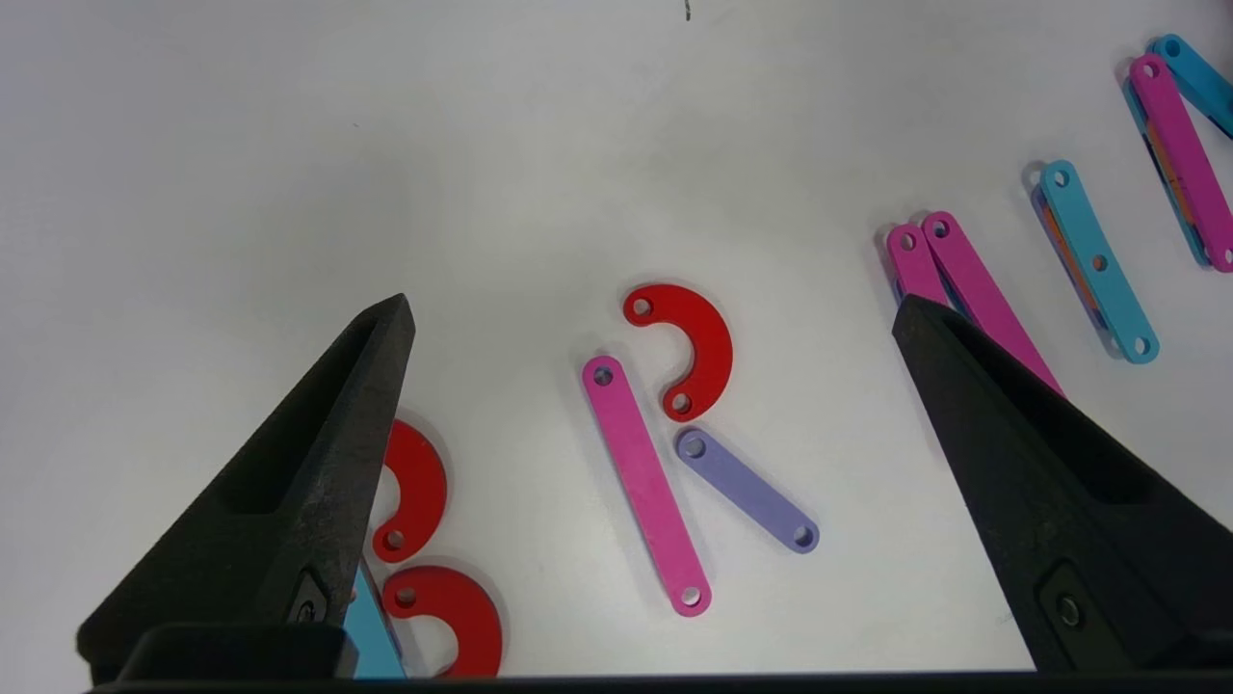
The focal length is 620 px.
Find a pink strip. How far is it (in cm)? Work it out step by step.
Position in the image: (622, 427)
Endpoints: (595, 357), (697, 614)
Size in pixels = sqrt((697 - 595)**2 + (614 - 357)**2) = 277 px
Physical size ~ 13.2 cm
Depth = focal length * physical size / size in pixels = 620 * 13.2 / 277 = 29.5 cm
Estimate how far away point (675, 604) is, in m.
0.294
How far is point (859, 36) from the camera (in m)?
0.333
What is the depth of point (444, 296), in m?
0.300
